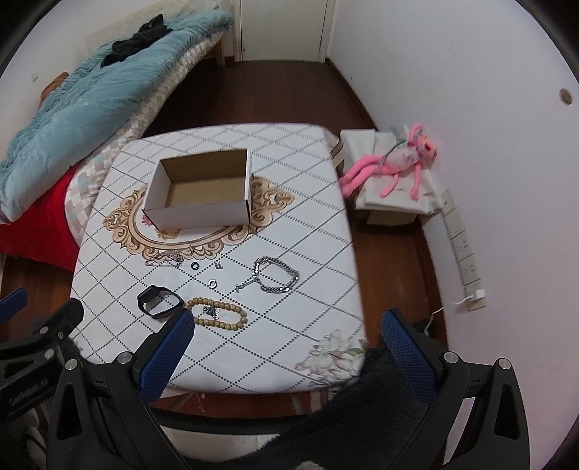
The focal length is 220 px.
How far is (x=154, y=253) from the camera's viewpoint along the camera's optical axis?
0.341 m

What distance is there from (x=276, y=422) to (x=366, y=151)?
0.935m

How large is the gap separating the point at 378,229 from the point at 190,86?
5.987 ft

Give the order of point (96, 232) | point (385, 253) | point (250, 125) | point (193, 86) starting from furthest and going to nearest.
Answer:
point (193, 86) > point (385, 253) > point (250, 125) > point (96, 232)

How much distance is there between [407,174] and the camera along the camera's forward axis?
0.778 metres

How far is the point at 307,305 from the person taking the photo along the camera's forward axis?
12.84 inches

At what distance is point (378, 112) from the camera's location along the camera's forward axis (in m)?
1.055

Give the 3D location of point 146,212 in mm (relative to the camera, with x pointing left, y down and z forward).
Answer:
(231, -54, 307)

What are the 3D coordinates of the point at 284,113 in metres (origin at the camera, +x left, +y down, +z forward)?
(0.025, -0.831, 1.228)

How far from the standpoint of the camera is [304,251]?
36.3cm

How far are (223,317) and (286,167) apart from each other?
1.014 feet

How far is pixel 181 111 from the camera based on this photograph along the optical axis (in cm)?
121.2

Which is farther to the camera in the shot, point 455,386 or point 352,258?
point 352,258

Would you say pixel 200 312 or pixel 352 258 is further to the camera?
pixel 352 258

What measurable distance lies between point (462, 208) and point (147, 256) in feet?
2.904

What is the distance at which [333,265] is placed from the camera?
35.6 centimetres

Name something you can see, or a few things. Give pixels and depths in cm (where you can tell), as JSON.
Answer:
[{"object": "blue quilt", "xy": [91, 94]}, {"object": "floor", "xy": [286, 94], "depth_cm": 134.4}, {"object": "pink plush toy", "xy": [394, 165], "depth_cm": 76.3}, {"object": "white box", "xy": [202, 215], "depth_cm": 33.5}]

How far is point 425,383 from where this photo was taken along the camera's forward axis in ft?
0.198
